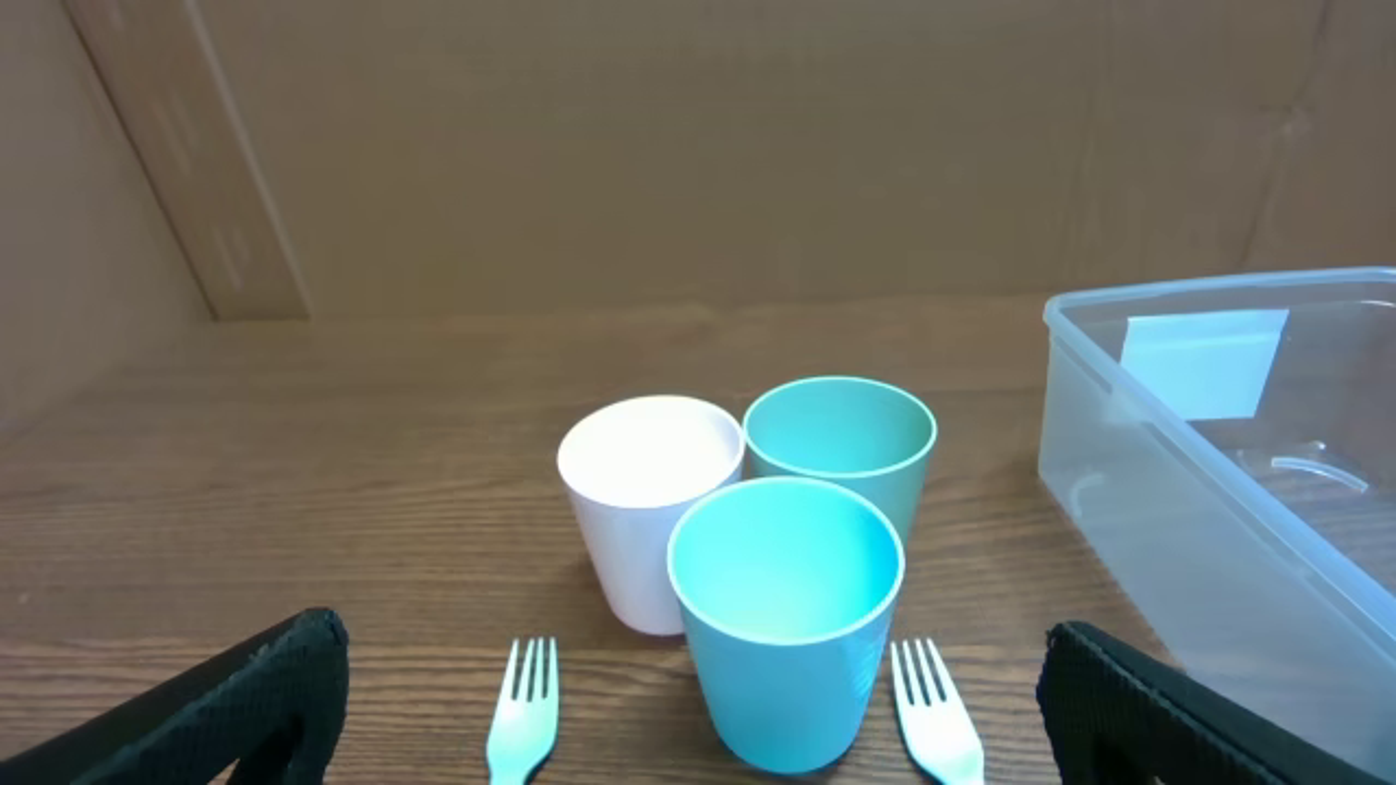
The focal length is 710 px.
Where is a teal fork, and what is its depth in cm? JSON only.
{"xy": [526, 711], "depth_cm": 27.4}
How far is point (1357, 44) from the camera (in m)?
0.488
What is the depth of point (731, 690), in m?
0.221
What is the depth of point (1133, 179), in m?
0.544
